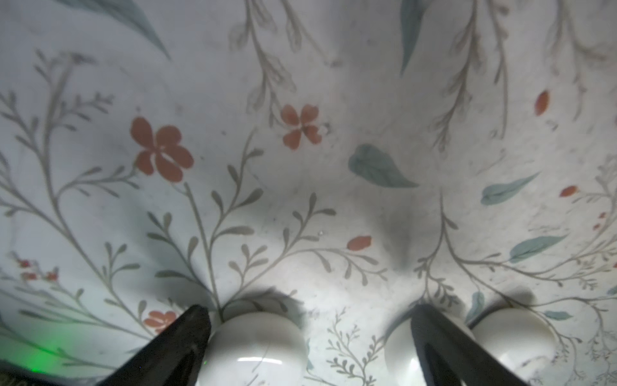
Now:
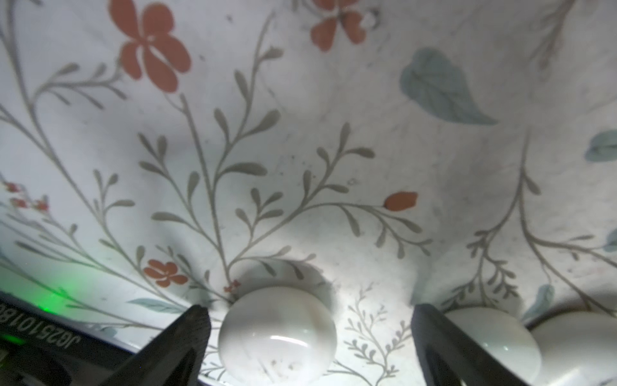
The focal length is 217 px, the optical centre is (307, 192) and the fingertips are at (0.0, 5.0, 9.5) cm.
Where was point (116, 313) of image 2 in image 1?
[113, 364]
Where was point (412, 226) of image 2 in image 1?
[370, 260]
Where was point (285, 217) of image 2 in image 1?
[270, 264]
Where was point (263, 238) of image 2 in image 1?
[253, 282]
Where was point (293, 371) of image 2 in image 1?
out of view
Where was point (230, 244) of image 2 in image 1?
[224, 290]
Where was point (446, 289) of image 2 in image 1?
[404, 305]
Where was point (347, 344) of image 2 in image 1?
[329, 363]
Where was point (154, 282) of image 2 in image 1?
[153, 331]
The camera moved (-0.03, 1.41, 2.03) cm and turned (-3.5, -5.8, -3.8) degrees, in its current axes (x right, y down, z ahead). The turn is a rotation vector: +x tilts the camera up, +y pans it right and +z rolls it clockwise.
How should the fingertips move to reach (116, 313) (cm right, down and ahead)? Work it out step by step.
Same point in image 1: (113, 364)
Lens distortion: small
With the camera's turn undone = (113, 364) rotated by (3.5, 5.8, 3.8) degrees = (147, 320)
Disparity in x = 147 - 116 = 31 px
Pixels from centre = 147 - 307 = -160 px
Depth = (focal length * move right - pixels from centre * move ahead) / disparity = (217 * (-0.03) - (-160) * 2.03) / 31 = (-6.51 - (-324.8)) / 31 = 318.29 / 31 = 10.3 cm
Right of the camera ≈ -9.1 cm
Down from the camera ≈ 5.4 cm
Offset = (right, down, depth) - fingertips = (-9.1, 5.4, 10.3) - (0.0, 5.0, 9.5) = (-9.1, 0.4, 0.8) cm
Would the fingertips close on that exact spot? no
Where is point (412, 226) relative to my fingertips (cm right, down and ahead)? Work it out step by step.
Same point in image 1: (370, 260)
Lens distortion: small, but non-square pixels can throw off triangulation
Estimated depth ≈ 7.8 cm
Right of the camera = (x - centre x) * depth / focal length = (412 - 307) * 7.8 / 217 = 3.8 cm
Down from the camera = (y - centre y) * depth / focal length = (226 - 192) * 7.8 / 217 = 1.2 cm
Offset = (right, down, depth) - fingertips = (3.8, 1.2, 7.8) - (0.0, 5.0, 9.5) = (3.8, -3.8, -1.7) cm
Would the fingertips close on that exact spot? no
